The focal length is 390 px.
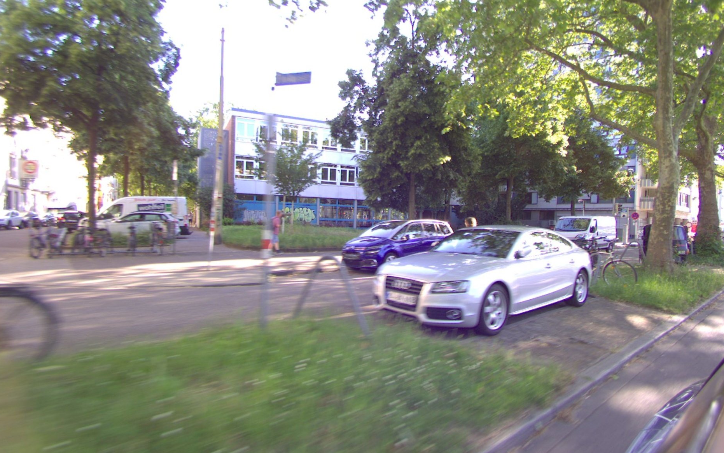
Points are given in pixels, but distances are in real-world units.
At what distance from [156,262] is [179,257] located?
1409 mm

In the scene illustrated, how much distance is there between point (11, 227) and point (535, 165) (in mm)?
41748

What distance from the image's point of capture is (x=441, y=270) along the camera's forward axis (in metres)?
4.86

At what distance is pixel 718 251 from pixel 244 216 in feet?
117

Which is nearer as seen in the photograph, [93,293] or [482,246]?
[482,246]

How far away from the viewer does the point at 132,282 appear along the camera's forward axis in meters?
8.29

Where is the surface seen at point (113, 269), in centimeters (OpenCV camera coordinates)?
(-654, 108, 1010)

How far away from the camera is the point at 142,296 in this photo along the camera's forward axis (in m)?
7.04

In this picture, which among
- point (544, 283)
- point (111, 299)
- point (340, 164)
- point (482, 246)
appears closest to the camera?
point (544, 283)

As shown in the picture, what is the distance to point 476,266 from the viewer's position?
4.93 m

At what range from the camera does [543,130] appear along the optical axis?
26200mm

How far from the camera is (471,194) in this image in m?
32.5

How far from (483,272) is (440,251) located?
1.12 metres

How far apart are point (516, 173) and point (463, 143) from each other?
8.00 meters

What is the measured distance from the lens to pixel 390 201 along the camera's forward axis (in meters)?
26.0

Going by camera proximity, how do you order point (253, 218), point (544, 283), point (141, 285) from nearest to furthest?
point (544, 283), point (141, 285), point (253, 218)

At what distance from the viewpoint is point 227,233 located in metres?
19.2

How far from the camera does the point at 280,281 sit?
364 inches

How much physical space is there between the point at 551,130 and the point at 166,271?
30.9m

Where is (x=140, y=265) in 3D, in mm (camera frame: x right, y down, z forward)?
(-6301, 1062, 10898)

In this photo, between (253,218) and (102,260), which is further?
(253,218)

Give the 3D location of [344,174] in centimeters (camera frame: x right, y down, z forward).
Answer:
(-214, -621, 4792)

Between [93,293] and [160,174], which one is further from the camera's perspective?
[160,174]
